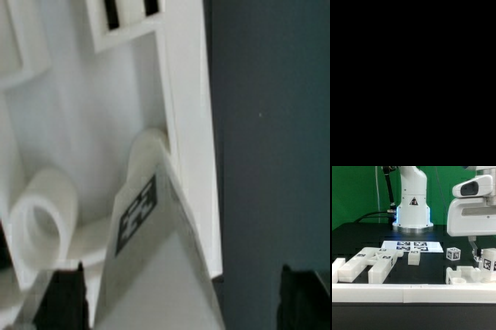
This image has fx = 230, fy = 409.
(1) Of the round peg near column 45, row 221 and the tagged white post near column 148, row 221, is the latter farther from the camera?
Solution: No.
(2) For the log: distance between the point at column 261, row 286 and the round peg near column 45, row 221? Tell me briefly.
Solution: It's about 17.1 cm.
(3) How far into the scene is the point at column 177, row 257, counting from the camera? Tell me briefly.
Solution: About 6.8 cm from the camera.
